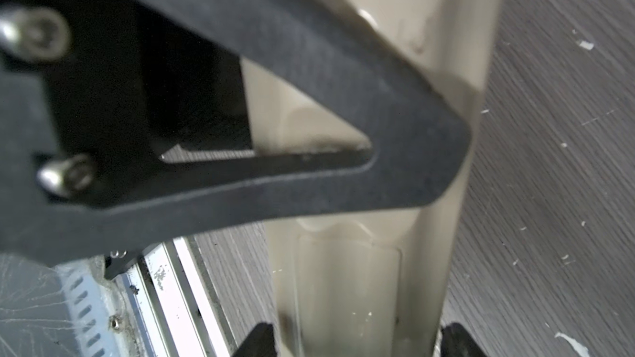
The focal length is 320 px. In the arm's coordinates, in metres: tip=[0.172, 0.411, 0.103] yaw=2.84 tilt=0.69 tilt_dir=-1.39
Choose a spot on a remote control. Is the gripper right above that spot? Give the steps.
Remote control: at (358, 287)
Where the gripper would land: (355, 339)
Offset right in the image ≈ 0.009 m
Offset up in the image ≈ 0.018 m
Image right, in the arm's axes = (cos(yaw), sin(yaw)) = (cos(2.84), sin(2.84)) = (-0.955, 0.297)
Image up, in the arm's axes = (-sin(yaw), cos(yaw)) = (-0.297, -0.955)
Move = offset right × image right + offset up × image up = 0.009 × (-0.955, 0.297) + 0.018 × (-0.297, -0.955) = (-0.014, -0.015) m
New position = tip + move = (0.172, 0.411) + (-0.014, -0.015) = (0.158, 0.396) m
Length of the move = √((-0.014)² + (-0.015)²) = 0.021 m
Lined up (within 0.02 m)? 0.021 ≥ 0.02, so no
